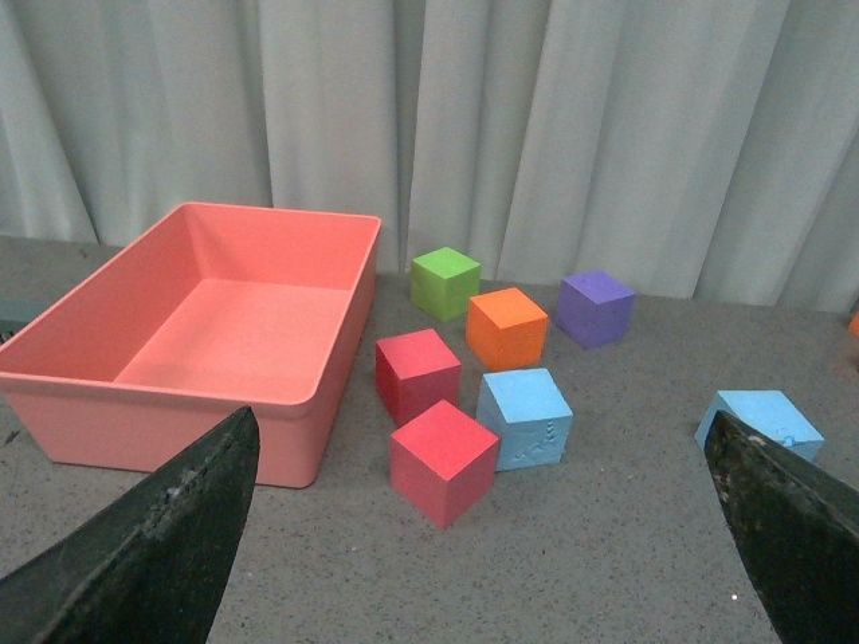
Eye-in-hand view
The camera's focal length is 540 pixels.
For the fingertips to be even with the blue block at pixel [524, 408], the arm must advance 10 in.
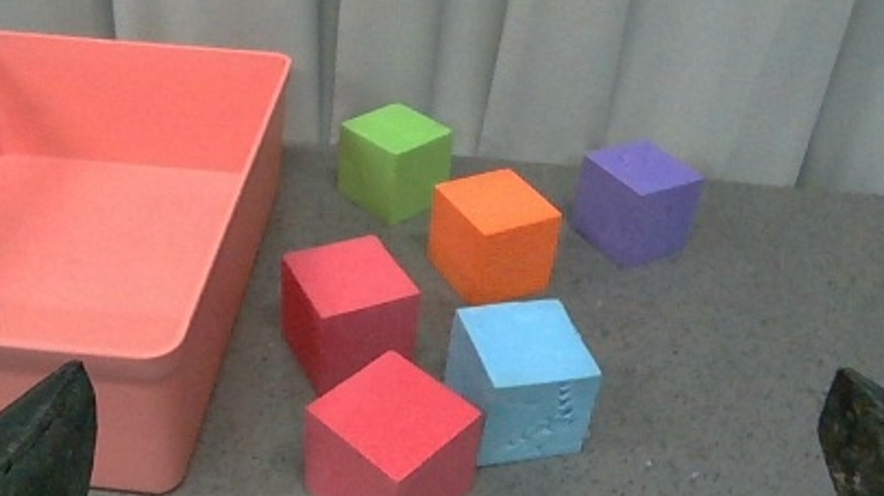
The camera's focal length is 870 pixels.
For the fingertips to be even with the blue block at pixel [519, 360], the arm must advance 11 in.
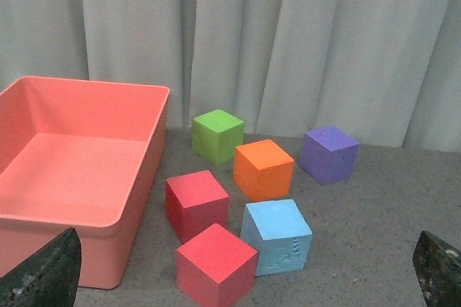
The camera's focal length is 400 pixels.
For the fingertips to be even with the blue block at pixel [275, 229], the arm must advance 10 in.
